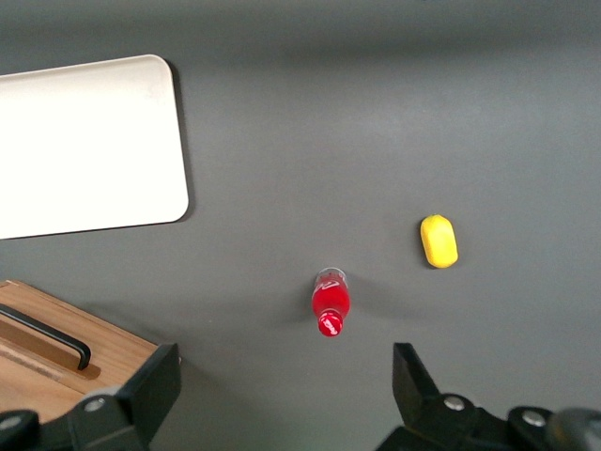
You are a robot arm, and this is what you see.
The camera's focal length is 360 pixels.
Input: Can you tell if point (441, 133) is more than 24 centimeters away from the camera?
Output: yes
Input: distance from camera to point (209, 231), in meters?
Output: about 0.606 meters
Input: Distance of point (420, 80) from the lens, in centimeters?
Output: about 56.3 centimeters
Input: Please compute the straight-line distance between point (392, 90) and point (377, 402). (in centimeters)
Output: about 51.9 centimeters
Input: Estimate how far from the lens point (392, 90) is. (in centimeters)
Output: about 56.7 centimeters
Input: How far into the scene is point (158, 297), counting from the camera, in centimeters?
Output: about 62.2 centimeters
